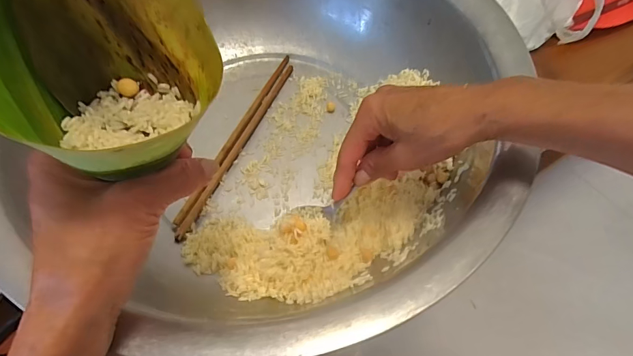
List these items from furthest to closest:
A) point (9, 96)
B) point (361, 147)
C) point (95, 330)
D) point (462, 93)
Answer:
point (361, 147), point (462, 93), point (95, 330), point (9, 96)

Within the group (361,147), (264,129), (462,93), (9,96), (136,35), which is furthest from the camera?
(264,129)

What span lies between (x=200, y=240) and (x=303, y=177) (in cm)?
11.4

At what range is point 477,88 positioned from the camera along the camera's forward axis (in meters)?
0.23

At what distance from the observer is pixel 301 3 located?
0.44 metres

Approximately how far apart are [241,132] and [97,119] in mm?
223

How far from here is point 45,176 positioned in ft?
0.54

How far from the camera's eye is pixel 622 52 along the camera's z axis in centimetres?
47.5

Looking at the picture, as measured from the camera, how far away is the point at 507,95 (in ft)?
0.72

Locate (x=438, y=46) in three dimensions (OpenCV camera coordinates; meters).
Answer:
(0.119, -0.128, 0.367)

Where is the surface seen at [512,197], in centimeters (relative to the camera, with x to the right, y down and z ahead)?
(12.3, 1.2, 23.8)

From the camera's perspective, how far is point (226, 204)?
1.192ft

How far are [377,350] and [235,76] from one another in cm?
70.8

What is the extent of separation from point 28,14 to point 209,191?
22.9cm

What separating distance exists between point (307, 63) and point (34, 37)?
1.074 ft

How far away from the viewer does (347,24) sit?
0.43m

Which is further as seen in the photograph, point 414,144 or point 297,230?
point 297,230

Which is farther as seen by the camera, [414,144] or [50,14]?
[414,144]

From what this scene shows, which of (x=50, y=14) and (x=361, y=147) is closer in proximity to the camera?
(x=50, y=14)

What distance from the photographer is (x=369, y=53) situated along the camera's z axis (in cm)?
42.9

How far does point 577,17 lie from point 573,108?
352mm

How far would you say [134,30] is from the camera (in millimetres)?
185

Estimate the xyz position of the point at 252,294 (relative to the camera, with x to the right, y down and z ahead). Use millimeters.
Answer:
(-49, 89, 289)
